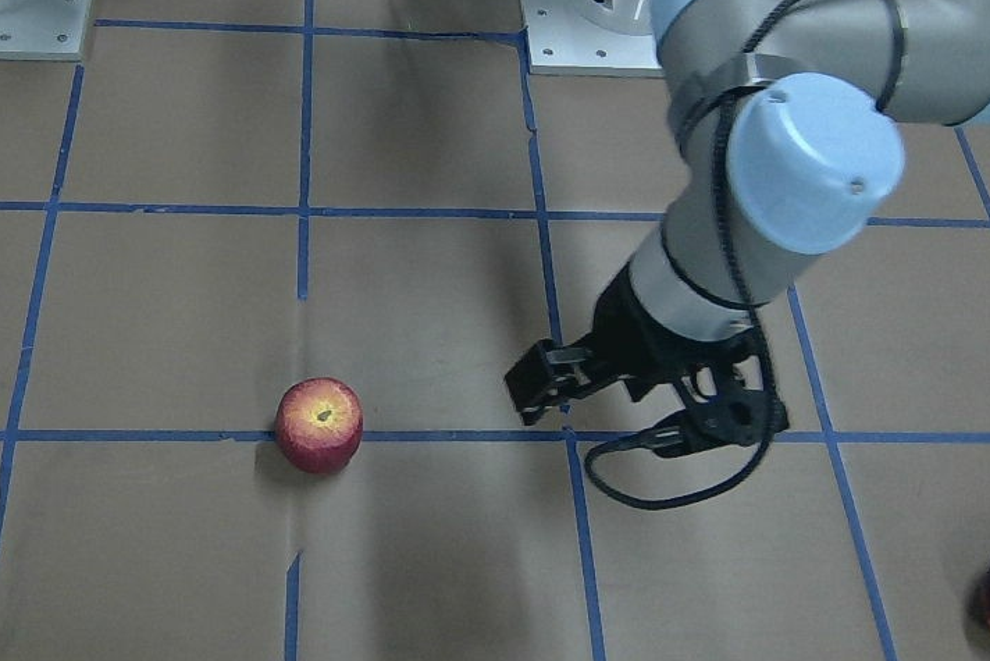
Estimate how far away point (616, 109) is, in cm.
104.9
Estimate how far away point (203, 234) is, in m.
0.950
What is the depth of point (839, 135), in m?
0.446
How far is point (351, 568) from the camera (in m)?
0.796
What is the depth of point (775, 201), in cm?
45.1
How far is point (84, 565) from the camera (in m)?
0.793
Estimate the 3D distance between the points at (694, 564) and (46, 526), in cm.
54.1
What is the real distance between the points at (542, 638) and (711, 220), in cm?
42.7
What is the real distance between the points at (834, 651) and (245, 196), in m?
0.663
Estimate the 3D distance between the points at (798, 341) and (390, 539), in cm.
43.7
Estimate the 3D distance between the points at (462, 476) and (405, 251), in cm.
23.3
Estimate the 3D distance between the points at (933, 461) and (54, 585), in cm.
76.8
